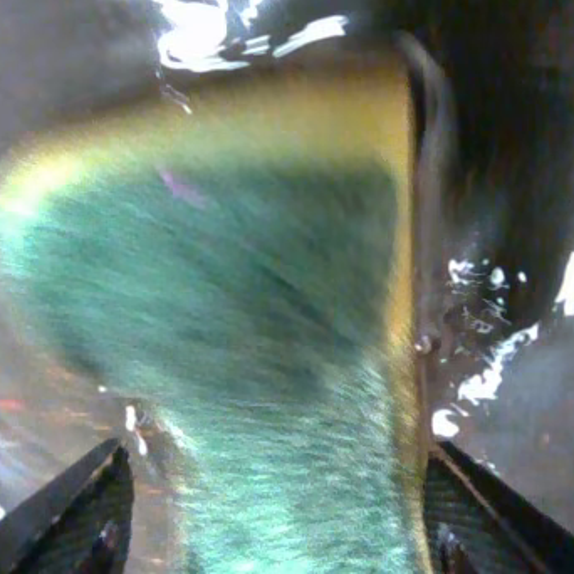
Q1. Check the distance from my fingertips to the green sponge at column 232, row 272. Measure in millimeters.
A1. 40 mm

